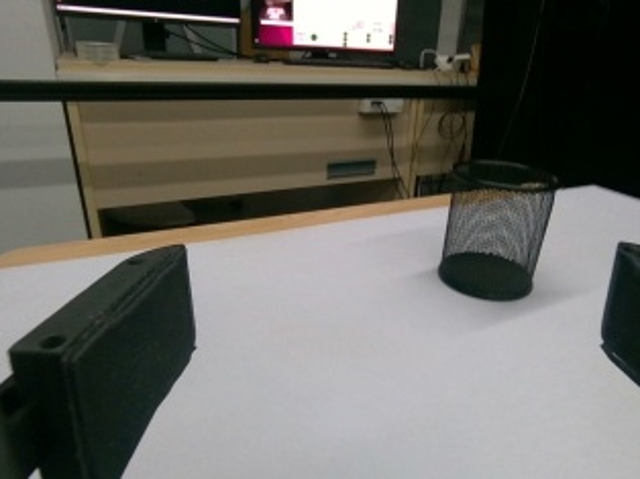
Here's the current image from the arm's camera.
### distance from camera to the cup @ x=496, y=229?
34.3 cm.

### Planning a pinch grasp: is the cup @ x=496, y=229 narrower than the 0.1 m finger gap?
Yes.

